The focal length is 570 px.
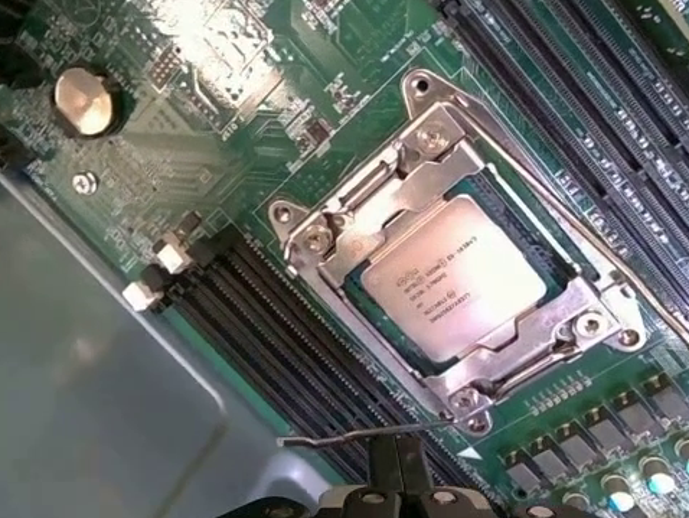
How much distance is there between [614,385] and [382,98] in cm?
11.2

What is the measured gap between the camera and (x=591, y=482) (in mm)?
187

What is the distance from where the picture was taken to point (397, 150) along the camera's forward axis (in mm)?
158

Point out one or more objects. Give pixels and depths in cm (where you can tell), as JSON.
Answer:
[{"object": "thin lever wire", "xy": [353, 436]}, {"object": "cpu", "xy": [454, 282], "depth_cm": 16.5}]

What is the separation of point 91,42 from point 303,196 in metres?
0.080

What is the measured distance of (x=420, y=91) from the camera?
15.8cm

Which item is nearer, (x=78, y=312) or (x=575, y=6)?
(x=575, y=6)

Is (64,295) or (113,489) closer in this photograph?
(113,489)

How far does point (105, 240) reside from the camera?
0.200m

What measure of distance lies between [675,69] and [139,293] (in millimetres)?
161

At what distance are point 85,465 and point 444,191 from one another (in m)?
0.124

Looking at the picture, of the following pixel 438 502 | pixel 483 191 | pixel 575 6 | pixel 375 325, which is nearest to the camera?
pixel 438 502

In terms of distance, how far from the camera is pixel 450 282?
0.165 meters

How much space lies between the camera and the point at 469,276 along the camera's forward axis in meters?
0.163

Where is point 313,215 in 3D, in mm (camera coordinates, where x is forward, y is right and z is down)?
(172, -9, -13)

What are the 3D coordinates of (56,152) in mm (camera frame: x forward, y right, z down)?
(192, -96, -36)

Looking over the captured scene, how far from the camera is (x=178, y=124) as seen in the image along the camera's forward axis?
0.177m

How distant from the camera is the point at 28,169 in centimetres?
19.7
